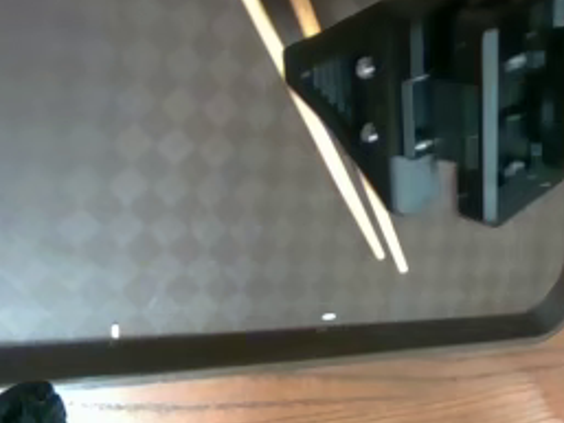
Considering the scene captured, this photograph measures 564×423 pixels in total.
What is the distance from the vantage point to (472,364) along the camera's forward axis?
402 mm

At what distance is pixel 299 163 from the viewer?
13.08 inches

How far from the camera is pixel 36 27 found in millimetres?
278

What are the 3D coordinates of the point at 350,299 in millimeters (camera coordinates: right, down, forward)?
(35, 43, 358)

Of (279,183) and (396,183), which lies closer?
(396,183)

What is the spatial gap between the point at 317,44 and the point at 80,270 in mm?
135

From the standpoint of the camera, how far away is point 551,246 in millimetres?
409

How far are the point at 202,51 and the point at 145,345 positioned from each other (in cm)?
12.7

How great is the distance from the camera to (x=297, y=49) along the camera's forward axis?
25.5 centimetres

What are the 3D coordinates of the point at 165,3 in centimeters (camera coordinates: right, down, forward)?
(-4.6, -8.5, 29.5)

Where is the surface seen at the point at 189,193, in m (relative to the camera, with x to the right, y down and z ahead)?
(-0.038, -0.008, 0.314)

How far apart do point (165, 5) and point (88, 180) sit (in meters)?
0.08

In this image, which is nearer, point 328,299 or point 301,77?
point 301,77

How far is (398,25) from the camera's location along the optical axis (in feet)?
0.65

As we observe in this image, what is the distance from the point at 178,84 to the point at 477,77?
148mm

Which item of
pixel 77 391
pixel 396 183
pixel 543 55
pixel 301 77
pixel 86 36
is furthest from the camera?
pixel 77 391

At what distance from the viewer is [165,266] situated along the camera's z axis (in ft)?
1.04

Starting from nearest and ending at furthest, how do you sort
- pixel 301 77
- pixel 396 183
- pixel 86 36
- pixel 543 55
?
pixel 543 55 → pixel 396 183 → pixel 301 77 → pixel 86 36

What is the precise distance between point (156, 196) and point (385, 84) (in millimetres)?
134

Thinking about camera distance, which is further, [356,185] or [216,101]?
[356,185]

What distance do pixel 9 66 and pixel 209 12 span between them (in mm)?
80

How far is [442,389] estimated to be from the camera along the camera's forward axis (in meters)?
0.40

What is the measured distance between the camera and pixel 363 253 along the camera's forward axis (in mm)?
356
